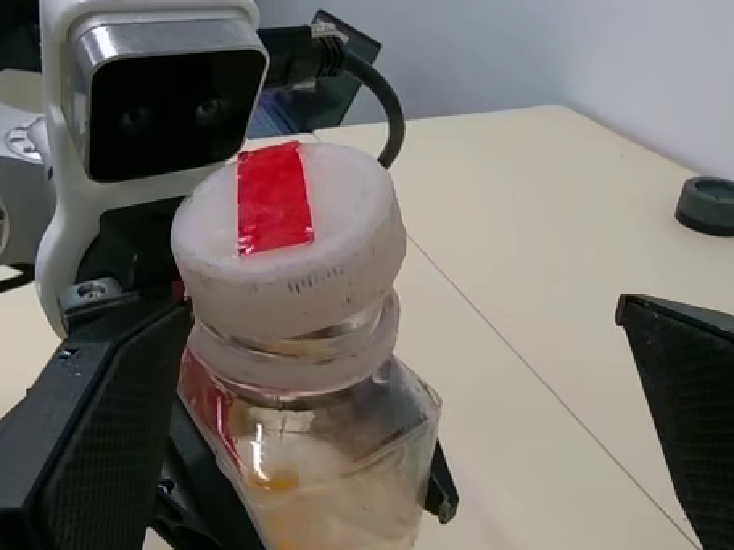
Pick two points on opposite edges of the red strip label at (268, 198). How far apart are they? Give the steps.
Real span ≈ 1.3 cm
Edge pixels: (239, 203), (306, 192)
Span in the image = sqrt((306 - 239)^2 + (203 - 192)^2) = 68 px
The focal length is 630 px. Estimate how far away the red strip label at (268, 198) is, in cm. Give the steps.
Depth = focal length * real span / span in the image = 630 * 1.3 / 68 = 12.0 cm
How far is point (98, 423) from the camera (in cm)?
6.7
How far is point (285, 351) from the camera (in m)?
0.105
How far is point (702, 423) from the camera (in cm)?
8.0
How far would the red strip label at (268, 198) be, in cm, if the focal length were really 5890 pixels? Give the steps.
Depth = focal length * real span / span in the image = 5890 * 1.3 / 68 = 112.6 cm
